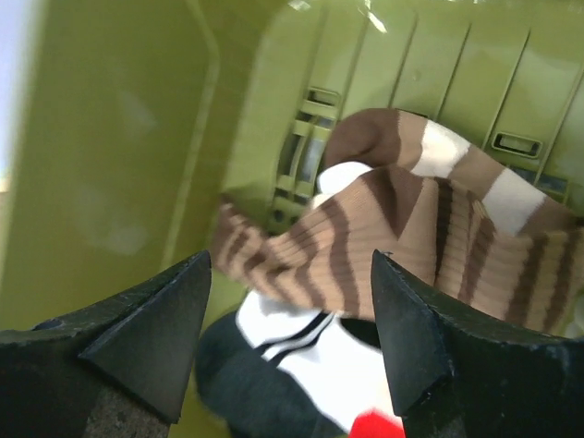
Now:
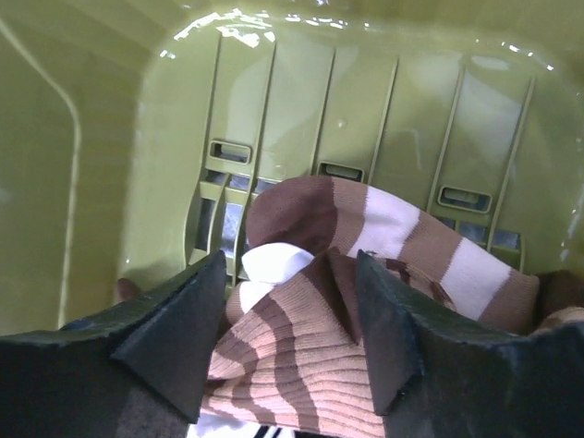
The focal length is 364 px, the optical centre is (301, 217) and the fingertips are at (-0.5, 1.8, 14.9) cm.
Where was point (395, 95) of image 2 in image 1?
[464, 55]
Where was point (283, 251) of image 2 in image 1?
[353, 167]
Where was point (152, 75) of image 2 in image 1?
[271, 34]
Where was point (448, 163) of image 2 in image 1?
[505, 113]
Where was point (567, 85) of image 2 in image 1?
out of view
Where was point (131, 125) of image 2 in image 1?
[248, 73]
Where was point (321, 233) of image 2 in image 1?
[385, 159]
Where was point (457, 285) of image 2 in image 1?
[495, 207]
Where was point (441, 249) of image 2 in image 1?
[485, 175]
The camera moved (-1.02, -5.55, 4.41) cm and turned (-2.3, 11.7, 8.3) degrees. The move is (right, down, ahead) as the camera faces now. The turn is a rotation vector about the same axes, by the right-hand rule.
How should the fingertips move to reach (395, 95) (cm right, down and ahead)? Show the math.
Match in image 1: (464, 55)
Lens distortion: small
With the camera's turn undone = (464, 55) rotated by (2.3, -11.7, -8.3) degrees = (359, 32)
Parallax in y = 32 − 95 = -63 px
Pixels from centre = 32 − 217 = -185 px
Depth = (focal length × move down − pixels from centre × move ahead) / parallax = (364 × (-5.55) − (-185) × 4.41) / (-63) = (-2020.2 − (-815.85)) / (-63) = -1204.35 / (-63) = 19.1 cm
Right of the camera = (x − centre x) × depth / focal length = (395 − 301) × 19.1 / 364 = 4.9 cm
Down from the camera = (y − centre y) × depth / focal length = (95 − 217) × 19.1 / 364 = -6.4 cm
From the fingertips = (right, down, depth) − fingertips = (4.9, -6.4, 19.1) − (-0.5, 1.8, 14.9) = (5.4, -8.2, 4.2) cm
If I closed now, would that point be between the fingertips? no
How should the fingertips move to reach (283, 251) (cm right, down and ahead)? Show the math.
Match in image 1: (353, 167)
Lens distortion: small
With the camera's turn undone = (353, 167) rotated by (2.3, -11.7, -8.3) degrees = (270, 151)
Parallax in y = 151 − 251 = -100 px
Pixels from centre = 151 − 217 = -66 px
Depth = (focal length × move down − pixels from centre × move ahead) / parallax = (364 × (-5.55) − (-66) × 4.41) / (-100) = (-2020.2 − (-291.06)) / (-100) = -1729.14 / (-100) = 17.3 cm
Right of the camera = (x − centre x) × depth / focal length = (283 − 301) × 17.3 / 364 = -0.9 cm
Down from the camera = (y − centre y) × depth / focal length = (251 − 217) × 17.3 / 364 = 1.6 cm
From the fingertips = (right, down, depth) − fingertips = (-0.9, 1.6, 17.3) − (-0.5, 1.8, 14.9) = (-0.4, -0.2, 2.4) cm
If I closed now, would that point be between the fingertips? no
